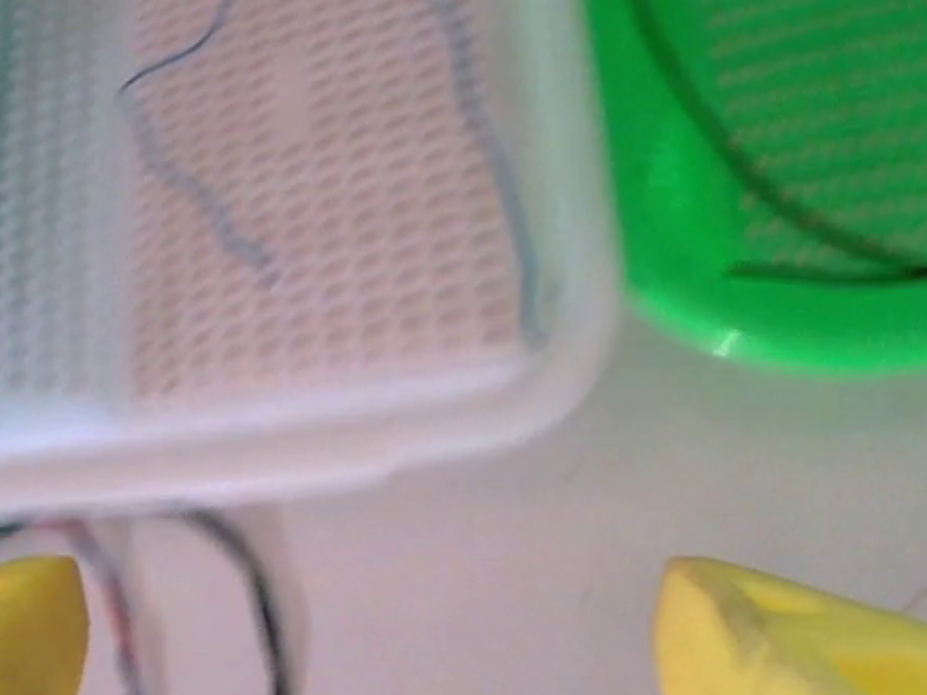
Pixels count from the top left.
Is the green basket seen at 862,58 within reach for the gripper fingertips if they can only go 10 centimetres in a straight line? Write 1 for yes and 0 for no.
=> 0
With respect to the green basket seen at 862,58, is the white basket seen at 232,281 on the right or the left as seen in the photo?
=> Left
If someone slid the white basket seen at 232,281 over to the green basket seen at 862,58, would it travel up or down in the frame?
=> Up
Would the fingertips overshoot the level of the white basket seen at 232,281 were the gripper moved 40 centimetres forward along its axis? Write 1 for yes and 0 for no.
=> 1
